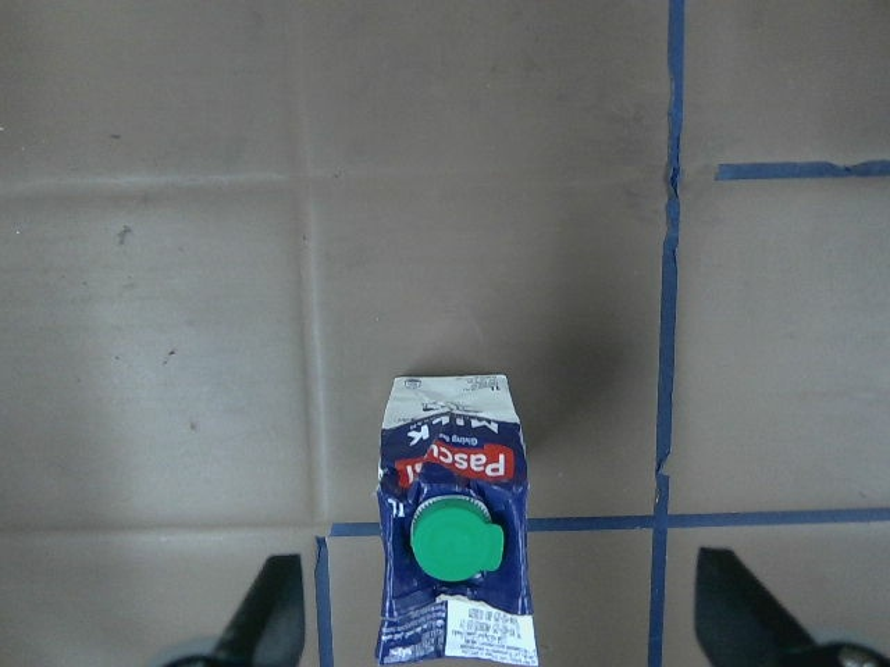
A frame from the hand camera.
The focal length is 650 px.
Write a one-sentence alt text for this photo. A carton with a green cap stands on a brown surface marked with blue tape, between two dark gripper fingers.
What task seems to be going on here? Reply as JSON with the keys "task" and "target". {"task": "approaching an object, probably to grasp it", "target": "milk carton"}
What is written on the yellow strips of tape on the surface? The tape is blue, with no visible writing.
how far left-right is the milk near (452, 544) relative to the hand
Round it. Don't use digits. Left one centimetre.
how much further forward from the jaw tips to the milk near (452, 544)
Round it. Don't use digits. Eight centimetres.
